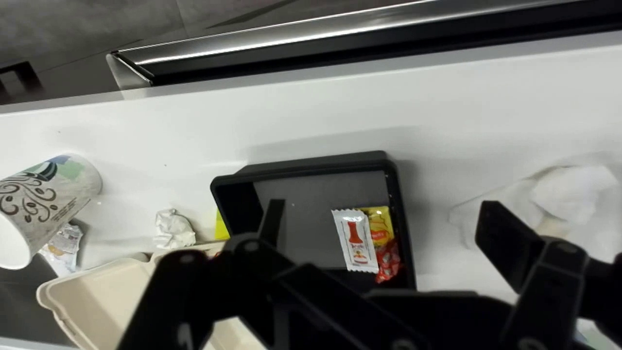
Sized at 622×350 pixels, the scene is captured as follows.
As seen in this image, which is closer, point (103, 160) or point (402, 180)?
point (402, 180)

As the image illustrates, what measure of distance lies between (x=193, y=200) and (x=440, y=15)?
0.318m

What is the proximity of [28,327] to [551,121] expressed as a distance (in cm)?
93.9

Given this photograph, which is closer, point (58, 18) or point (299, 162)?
point (299, 162)

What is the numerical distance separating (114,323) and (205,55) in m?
0.435

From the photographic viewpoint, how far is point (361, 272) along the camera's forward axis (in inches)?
15.65

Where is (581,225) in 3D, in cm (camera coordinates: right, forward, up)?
(22.8, 30.4, -4.2)

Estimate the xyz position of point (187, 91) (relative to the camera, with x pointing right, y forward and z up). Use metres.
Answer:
(-0.123, 0.351, 0.084)

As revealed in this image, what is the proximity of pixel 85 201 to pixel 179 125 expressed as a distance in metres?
0.157

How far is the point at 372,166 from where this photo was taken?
29.3 centimetres

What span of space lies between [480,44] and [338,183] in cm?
17.4

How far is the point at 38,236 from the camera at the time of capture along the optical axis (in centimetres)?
34.1

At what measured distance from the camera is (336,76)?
305 mm

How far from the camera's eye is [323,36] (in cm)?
33.5

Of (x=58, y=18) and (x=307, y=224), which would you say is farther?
(x=58, y=18)

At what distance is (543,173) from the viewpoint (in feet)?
0.997

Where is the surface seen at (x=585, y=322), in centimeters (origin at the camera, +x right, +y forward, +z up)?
(27.6, 36.1, -14.7)

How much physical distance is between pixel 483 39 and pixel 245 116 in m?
0.222

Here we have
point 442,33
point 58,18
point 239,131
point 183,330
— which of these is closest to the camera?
point 183,330

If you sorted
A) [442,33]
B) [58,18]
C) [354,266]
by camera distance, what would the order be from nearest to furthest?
[442,33], [354,266], [58,18]

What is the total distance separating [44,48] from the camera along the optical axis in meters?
1.342

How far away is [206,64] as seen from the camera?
38.3 cm

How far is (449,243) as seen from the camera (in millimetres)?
365
